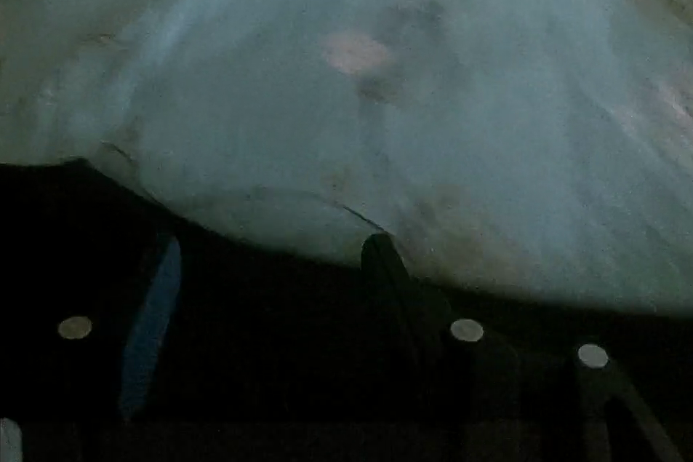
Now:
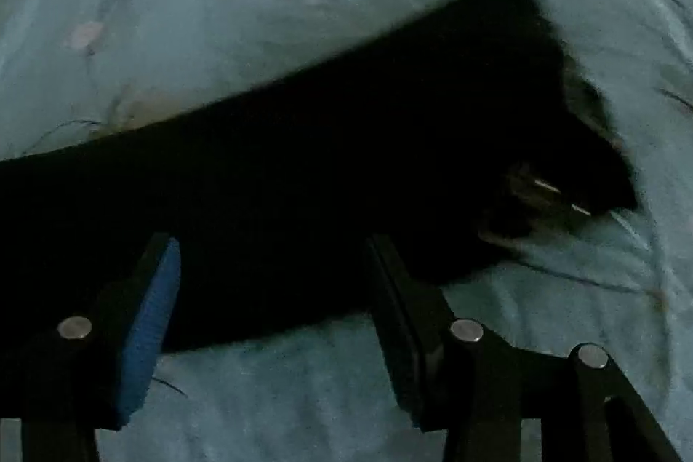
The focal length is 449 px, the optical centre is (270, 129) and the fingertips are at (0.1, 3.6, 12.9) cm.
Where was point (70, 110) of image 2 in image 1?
[325, 177]
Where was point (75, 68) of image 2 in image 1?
[339, 104]
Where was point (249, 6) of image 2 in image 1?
[631, 152]
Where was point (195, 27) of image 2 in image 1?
[558, 144]
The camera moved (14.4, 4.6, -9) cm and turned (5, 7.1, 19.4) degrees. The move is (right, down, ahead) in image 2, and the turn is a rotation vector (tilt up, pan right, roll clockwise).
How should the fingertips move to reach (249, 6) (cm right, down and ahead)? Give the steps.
Same point in image 1: (631, 152)
Lens distortion: too large to triangulate
Depth by eye ≈ 25.2 cm
Right of the camera ≈ -1.2 cm
Down from the camera ≈ -7.1 cm
From the fingertips = (right, down, depth) − fingertips = (-1.2, -7.1, 25.2) − (0.1, 3.6, 12.9) = (-1.3, -10.7, 12.3) cm
Between the fingers? no
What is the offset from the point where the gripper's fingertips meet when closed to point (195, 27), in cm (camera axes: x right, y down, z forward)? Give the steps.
Same point in image 1: (558, 144)
Lens distortion: too large to triangulate
Depth by eye ≈ 26.4 cm
Right of the camera ≈ -4.5 cm
Down from the camera ≈ -6.2 cm
From the fingertips = (right, down, depth) − fingertips = (-4.5, -6.2, 26.4) − (0.1, 3.6, 12.9) = (-4.6, -9.8, 13.5) cm
Between the fingers? no
